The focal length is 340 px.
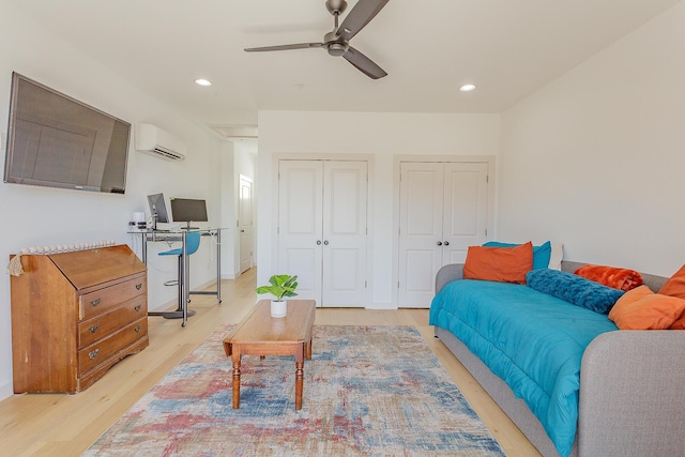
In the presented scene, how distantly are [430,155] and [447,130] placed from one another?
406 millimetres

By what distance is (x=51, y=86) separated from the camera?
8.49 ft

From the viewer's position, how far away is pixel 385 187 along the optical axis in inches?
176

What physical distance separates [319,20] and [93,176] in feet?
7.39

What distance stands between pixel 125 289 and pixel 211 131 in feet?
11.7

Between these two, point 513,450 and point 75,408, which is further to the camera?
point 75,408

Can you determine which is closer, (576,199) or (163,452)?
(163,452)

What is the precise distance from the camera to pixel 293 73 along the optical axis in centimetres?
320

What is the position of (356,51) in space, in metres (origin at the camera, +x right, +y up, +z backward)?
(0.10, 1.17, -2.24)

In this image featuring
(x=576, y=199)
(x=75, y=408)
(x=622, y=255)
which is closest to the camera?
(x=75, y=408)

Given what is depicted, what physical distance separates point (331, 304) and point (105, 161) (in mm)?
2980

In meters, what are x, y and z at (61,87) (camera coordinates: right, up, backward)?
(-2.24, 1.13, -2.68)

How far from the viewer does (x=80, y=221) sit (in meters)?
2.87

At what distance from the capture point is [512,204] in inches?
163

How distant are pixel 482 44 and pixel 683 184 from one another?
164 centimetres

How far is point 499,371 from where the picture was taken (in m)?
2.03

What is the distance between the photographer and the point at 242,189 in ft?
23.2

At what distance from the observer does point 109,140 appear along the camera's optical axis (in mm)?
3004

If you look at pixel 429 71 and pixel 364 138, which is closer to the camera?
pixel 429 71

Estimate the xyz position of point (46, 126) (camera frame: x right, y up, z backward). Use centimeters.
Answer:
(-205, 70, -233)

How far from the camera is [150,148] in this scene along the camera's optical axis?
12.1 ft

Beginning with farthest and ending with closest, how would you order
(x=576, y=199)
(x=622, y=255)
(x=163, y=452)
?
(x=576, y=199) > (x=622, y=255) > (x=163, y=452)

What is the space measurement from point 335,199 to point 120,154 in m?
2.41
